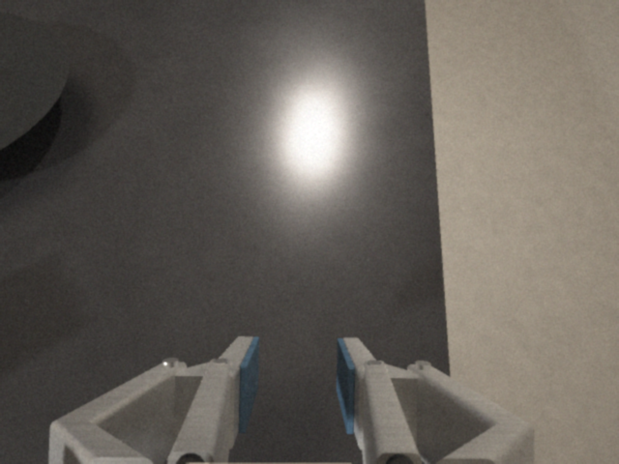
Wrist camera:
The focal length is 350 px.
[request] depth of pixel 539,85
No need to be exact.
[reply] 170 centimetres
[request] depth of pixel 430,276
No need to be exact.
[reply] 23 centimetres
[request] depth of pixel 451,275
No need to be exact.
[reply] 115 centimetres
